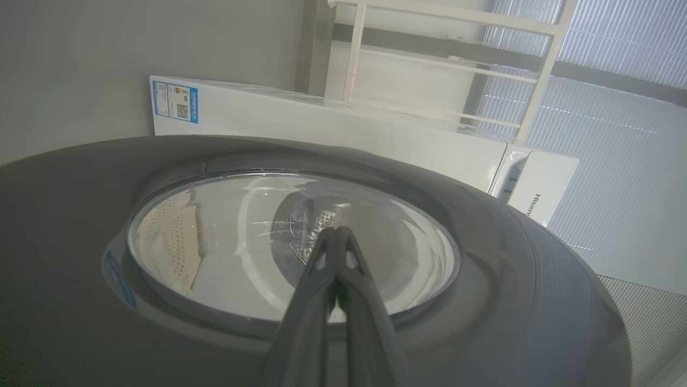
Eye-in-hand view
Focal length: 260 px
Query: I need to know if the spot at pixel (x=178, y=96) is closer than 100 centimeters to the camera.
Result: Yep.
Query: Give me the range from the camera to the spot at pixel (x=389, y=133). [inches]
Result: 16.8 inches.
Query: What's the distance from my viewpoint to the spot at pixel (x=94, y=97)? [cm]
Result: 40.5 centimeters.
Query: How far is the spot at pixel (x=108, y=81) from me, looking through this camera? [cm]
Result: 41.9 centimeters.
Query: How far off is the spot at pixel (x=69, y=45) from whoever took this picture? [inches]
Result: 13.9 inches.
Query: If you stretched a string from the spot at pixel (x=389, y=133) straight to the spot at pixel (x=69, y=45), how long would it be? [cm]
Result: 49.6 centimeters.
